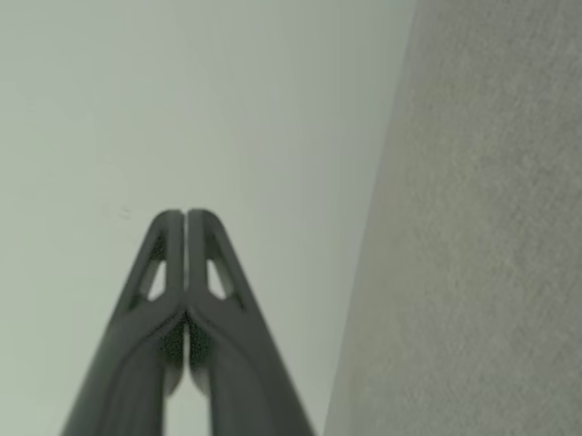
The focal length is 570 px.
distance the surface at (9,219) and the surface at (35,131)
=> About 11 cm
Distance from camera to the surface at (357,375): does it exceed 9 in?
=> Yep
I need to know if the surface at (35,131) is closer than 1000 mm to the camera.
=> Yep
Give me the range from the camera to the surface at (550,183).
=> About 22 cm
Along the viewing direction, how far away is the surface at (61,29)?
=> About 49 cm
